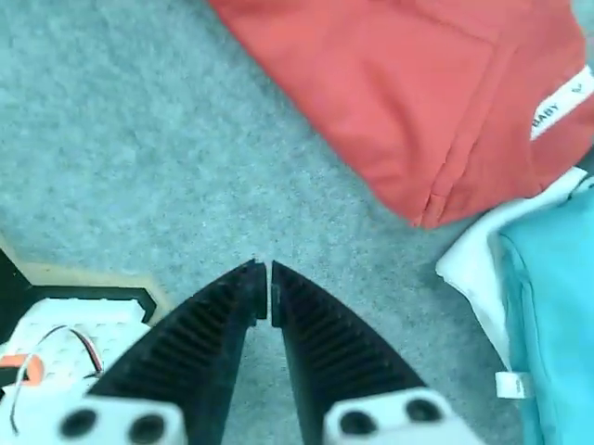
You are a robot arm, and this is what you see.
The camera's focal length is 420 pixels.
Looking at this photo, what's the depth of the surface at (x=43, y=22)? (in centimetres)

18.0 cm

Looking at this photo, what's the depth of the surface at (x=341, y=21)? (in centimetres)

17.2 cm

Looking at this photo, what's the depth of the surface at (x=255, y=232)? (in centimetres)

22.0 cm

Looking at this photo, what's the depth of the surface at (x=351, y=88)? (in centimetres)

17.8 cm

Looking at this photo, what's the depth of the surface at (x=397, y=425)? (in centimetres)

7.4 cm

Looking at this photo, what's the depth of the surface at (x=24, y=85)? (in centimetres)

18.8 cm

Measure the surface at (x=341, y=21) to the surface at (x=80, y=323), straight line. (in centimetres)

18.9 cm

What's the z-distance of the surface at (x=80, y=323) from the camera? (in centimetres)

21.4 cm

